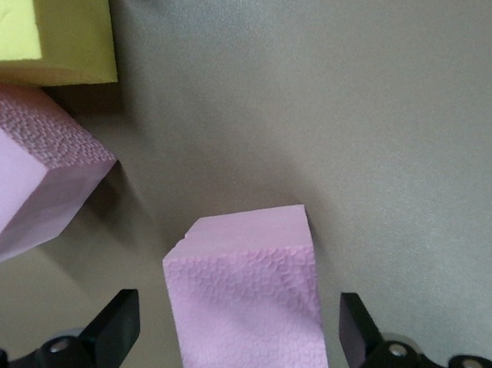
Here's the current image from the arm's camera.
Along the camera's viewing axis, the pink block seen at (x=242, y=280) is 12.8 cm out.
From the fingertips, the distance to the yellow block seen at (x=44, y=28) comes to 14.6 cm.
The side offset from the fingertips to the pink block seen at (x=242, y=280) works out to 0.3 cm right.
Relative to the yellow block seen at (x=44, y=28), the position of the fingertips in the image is lower.
